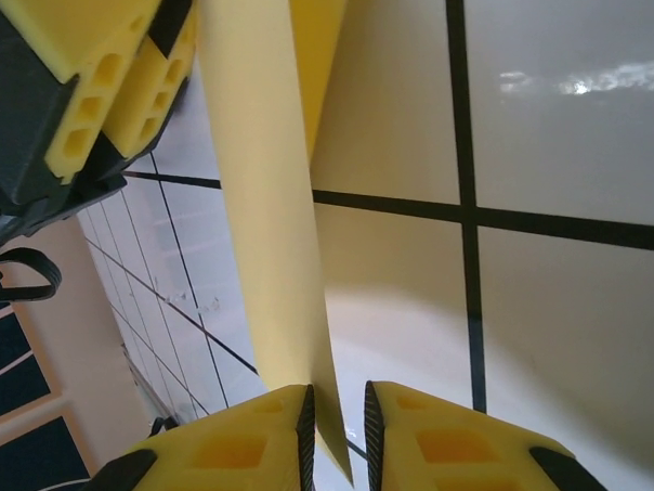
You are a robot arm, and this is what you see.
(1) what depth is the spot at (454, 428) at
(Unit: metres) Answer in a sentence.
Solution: The z-distance from the camera to the spot at (454, 428) is 0.069 metres.
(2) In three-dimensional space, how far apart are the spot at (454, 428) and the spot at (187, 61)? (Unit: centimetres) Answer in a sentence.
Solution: From the spot at (454, 428) to the spot at (187, 61) it is 14.8 centimetres.
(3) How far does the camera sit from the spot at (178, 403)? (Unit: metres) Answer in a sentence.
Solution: In camera coordinates, the spot at (178, 403) has a depth of 0.450 metres.
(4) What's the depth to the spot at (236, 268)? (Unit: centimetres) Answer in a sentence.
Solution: The spot at (236, 268) has a depth from the camera of 19.3 centimetres.
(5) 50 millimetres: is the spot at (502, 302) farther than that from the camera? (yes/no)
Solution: Yes.
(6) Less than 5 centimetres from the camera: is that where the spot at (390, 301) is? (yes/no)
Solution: No.
